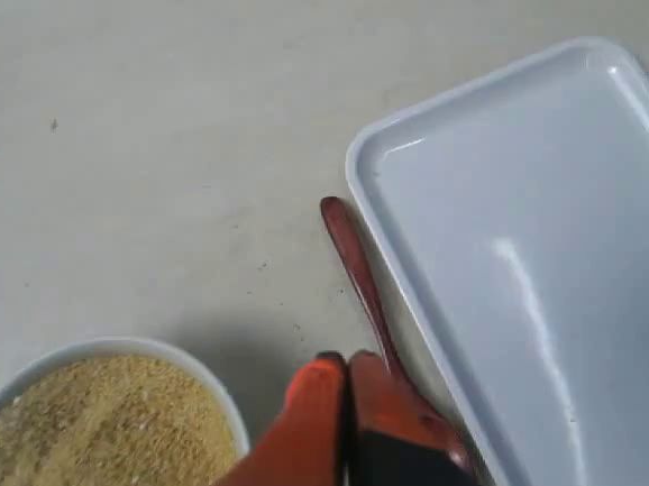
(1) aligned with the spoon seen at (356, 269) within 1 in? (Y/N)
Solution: N.
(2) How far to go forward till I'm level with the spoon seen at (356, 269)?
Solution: 6.9 in.
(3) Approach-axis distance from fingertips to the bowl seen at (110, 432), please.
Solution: 4.0 in.
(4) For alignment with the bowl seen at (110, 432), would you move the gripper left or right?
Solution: Left.
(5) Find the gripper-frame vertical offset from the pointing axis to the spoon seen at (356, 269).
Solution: 1.8 in down.
